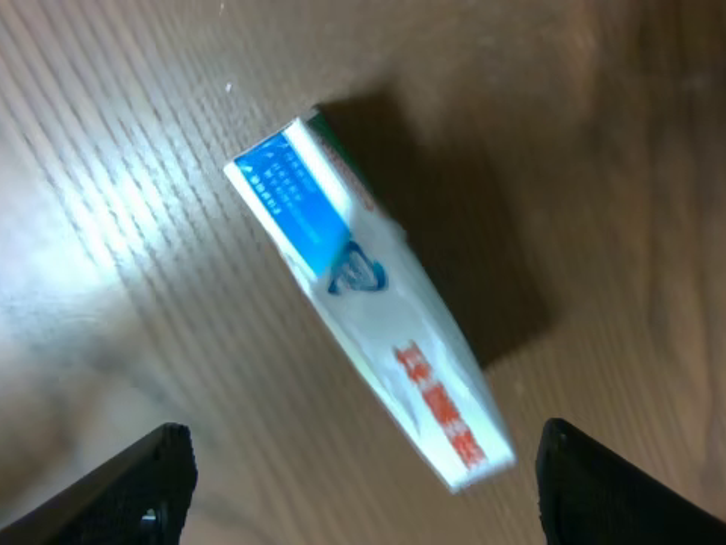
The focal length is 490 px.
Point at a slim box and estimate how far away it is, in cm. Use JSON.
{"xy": [357, 271], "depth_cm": 12.9}
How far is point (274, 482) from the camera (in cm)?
21.6
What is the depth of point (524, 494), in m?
0.22
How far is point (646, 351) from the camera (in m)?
0.19
